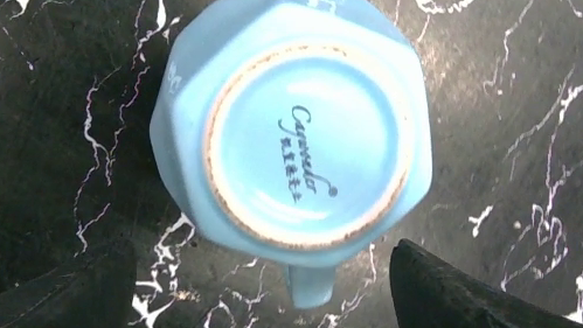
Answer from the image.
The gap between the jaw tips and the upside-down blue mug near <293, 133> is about 4.9 cm.
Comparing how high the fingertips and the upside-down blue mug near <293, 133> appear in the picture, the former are lower.
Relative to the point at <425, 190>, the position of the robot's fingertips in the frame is lower.
